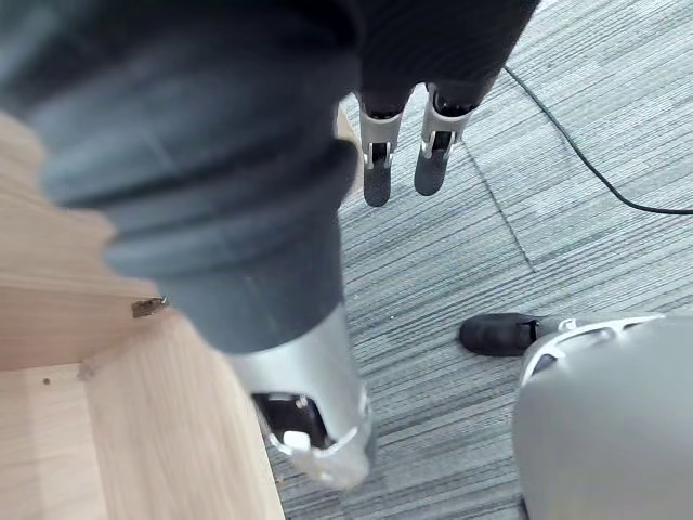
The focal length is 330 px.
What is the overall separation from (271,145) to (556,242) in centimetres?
61.1

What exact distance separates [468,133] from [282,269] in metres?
0.65

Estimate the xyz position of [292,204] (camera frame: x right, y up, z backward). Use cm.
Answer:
(-0.7, 1.0, -4.9)

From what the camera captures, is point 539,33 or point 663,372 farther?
point 539,33

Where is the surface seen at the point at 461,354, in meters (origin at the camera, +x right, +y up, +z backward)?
(0.211, -0.142, -0.558)

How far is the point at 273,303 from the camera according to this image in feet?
0.20

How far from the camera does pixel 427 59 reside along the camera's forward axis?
0.193ft

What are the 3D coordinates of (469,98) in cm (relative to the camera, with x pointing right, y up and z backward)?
(4.5, 5.8, -11.2)

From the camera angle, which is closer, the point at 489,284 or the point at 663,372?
the point at 663,372

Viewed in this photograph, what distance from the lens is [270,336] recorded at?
0.06 meters

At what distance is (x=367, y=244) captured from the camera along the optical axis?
0.64 meters

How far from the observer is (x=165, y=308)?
584 millimetres

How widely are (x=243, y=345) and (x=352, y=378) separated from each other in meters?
0.02

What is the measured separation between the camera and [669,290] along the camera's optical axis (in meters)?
0.48

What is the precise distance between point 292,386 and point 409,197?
1.969ft

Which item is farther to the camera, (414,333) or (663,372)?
(414,333)

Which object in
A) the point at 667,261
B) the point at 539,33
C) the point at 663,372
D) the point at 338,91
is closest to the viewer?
the point at 338,91

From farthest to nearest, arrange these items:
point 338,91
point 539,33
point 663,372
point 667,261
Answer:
point 539,33, point 667,261, point 663,372, point 338,91

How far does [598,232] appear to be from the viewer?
0.52 meters

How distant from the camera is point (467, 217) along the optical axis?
585 mm

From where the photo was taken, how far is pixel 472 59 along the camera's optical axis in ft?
0.21

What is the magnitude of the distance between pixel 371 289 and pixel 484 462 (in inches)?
13.13

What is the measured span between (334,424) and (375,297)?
555 mm
